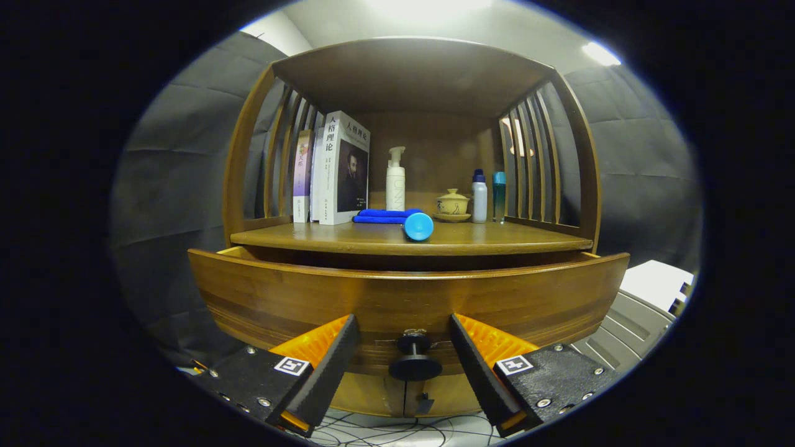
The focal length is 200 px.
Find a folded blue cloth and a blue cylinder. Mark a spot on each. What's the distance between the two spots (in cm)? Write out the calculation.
Folded blue cloth: pixel (382, 214), depth ≈ 40.4 cm
Blue cylinder: pixel (418, 226), depth ≈ 22.4 cm
Offset in the image plane ≈ 6.8 cm
Depth offset = 40.4 − 22.4 = 18.0 cm
Straight-line distance = √(offset in the image plane² + depth offset²) = √(6.8² + 18.0²) = 19.2 cm
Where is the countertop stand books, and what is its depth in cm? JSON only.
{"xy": [339, 167], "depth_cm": 36.3}
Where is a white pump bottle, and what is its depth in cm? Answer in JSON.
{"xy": [395, 180], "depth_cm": 43.9}
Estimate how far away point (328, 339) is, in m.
0.106
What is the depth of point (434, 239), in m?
0.238
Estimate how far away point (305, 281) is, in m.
0.141
